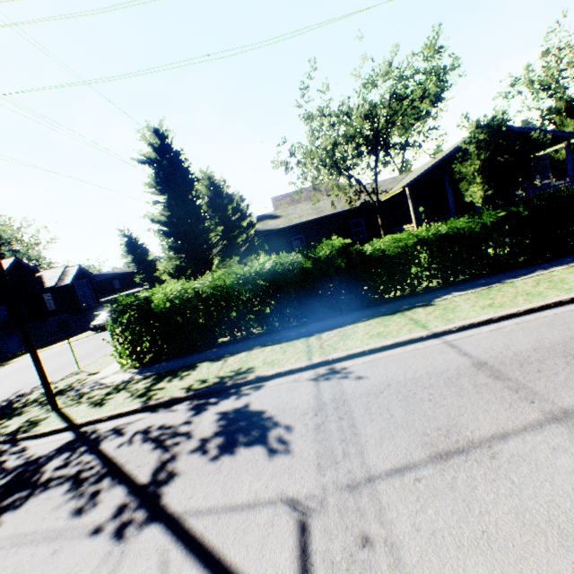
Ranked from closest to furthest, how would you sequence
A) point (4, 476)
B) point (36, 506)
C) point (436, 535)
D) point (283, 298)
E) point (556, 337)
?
point (436, 535) → point (36, 506) → point (556, 337) → point (4, 476) → point (283, 298)

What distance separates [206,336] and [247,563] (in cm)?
736

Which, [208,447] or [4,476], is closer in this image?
[208,447]

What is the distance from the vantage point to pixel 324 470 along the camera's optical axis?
133 inches

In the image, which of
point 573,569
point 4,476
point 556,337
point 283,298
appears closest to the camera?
point 573,569

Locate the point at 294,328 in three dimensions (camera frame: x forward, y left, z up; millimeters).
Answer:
(9414, -250, -1368)

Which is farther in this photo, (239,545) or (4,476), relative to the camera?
(4,476)

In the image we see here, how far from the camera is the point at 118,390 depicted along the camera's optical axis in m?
8.08

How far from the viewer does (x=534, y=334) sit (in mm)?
5148

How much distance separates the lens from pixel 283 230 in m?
23.8

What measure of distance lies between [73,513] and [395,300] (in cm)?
892

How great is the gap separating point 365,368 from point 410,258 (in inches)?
210

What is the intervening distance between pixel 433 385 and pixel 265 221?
22701 millimetres

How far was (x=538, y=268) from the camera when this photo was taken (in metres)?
8.58

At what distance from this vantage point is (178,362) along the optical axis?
923 cm

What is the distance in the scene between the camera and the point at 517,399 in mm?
3660

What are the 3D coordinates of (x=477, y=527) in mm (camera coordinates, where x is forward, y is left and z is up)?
(2357, -1565, -1978)

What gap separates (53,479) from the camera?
4785 mm

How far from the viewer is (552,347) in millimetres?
4590

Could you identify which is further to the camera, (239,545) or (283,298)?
(283,298)

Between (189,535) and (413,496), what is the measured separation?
2330 millimetres

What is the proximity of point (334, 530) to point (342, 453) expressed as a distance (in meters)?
0.97

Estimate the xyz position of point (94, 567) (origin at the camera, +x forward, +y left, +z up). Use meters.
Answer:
(2.96, 1.98, -2.89)
